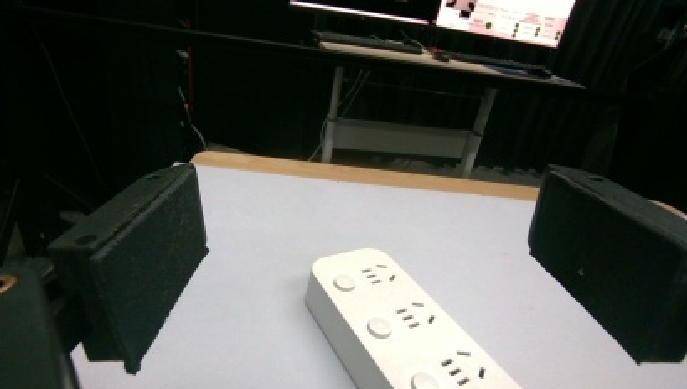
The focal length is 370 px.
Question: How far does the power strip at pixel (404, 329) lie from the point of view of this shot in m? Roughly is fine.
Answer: Depth: 0.2 metres.

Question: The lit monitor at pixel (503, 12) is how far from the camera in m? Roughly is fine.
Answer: The camera is 1.6 metres from the lit monitor at pixel (503, 12).

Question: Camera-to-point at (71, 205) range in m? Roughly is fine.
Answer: 1.2 metres, roughly.

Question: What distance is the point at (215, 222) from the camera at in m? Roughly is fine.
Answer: Close to 0.4 metres.

